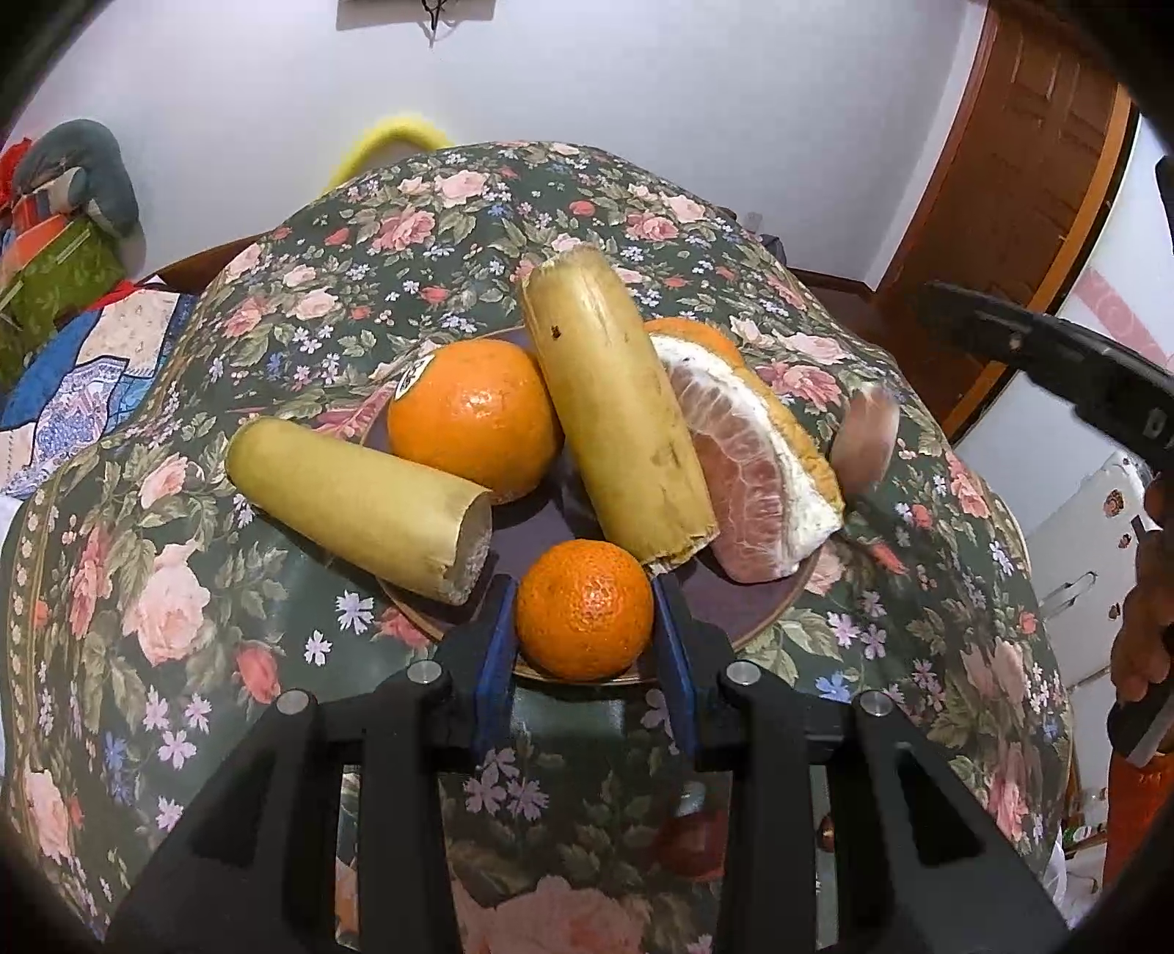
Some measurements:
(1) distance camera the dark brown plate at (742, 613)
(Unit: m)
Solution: Around 0.135 meters
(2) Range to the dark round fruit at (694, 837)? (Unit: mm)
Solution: Around 104 millimeters
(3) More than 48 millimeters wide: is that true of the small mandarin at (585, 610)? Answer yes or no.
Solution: No
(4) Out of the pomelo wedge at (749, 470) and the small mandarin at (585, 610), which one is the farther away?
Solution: The pomelo wedge
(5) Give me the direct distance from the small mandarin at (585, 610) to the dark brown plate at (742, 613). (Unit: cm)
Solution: Around 6.4 centimeters
